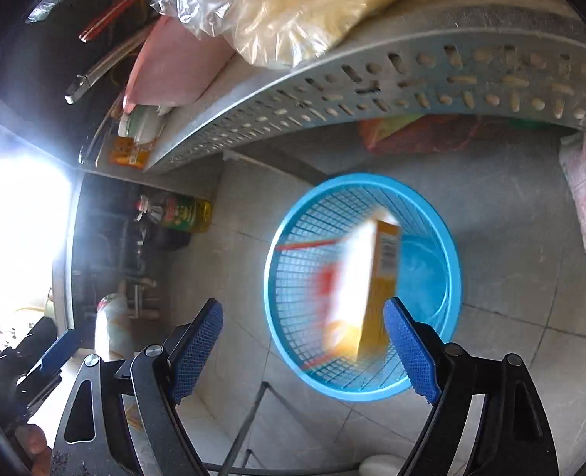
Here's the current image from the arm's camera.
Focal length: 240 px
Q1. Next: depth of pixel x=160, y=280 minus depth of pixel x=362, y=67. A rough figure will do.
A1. 1.30 m

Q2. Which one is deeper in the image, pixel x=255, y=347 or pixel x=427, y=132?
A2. Pixel x=255, y=347

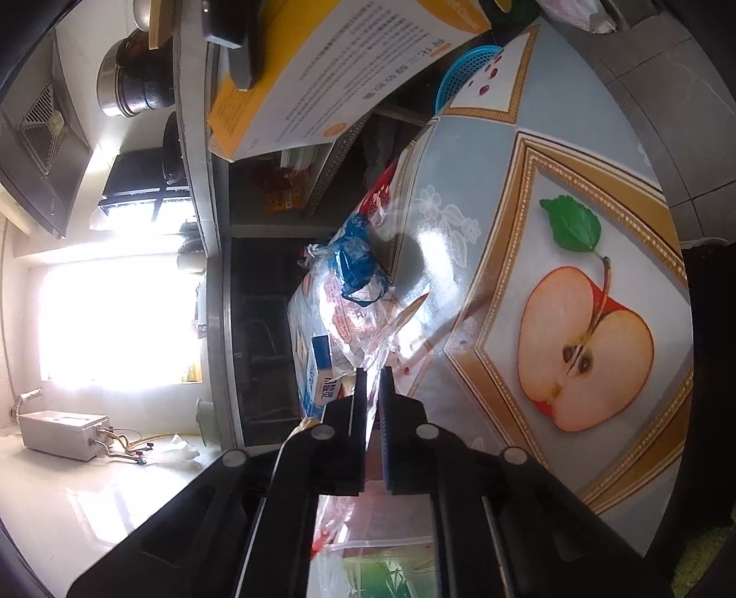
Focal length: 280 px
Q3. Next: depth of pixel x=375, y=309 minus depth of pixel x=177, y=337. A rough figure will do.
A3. -1.25 m

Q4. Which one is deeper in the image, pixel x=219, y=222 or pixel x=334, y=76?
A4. Pixel x=219, y=222

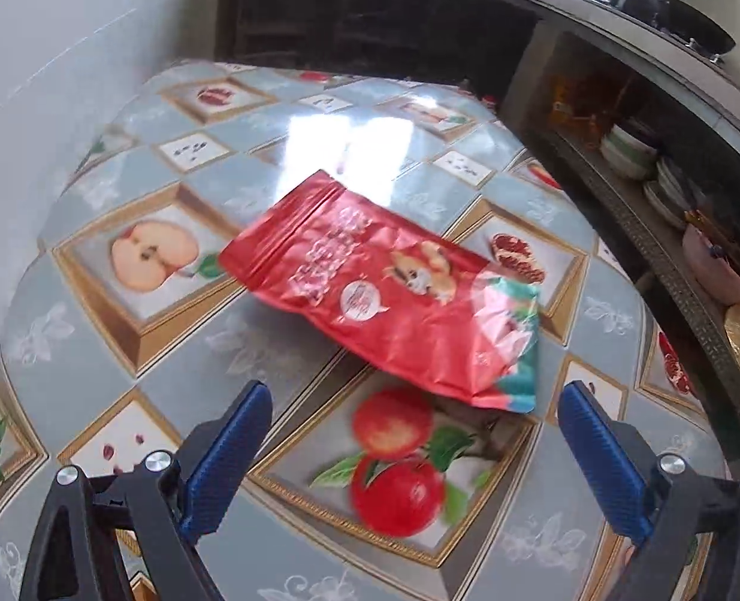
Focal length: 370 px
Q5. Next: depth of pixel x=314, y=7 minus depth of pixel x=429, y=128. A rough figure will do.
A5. 0.62 m

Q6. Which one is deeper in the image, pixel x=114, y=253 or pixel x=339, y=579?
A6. Pixel x=114, y=253

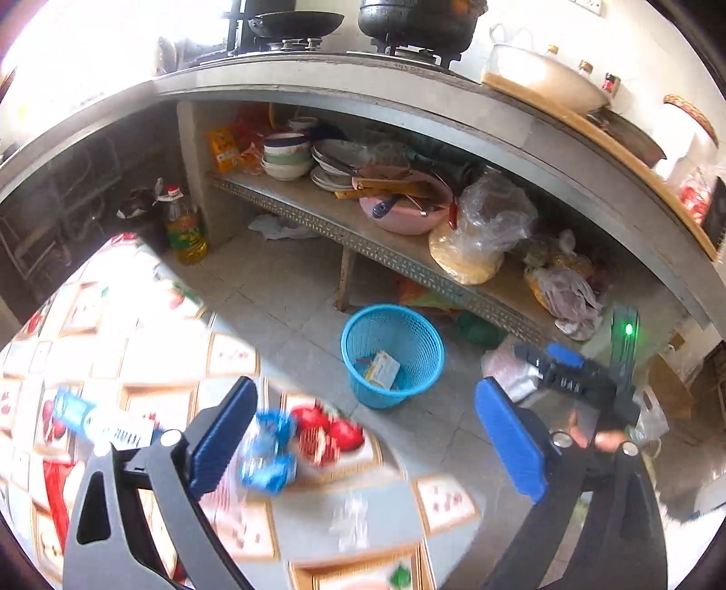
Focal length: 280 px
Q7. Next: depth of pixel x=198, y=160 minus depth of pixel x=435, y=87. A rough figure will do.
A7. 0.45 m

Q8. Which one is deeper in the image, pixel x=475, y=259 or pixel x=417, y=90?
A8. Pixel x=475, y=259

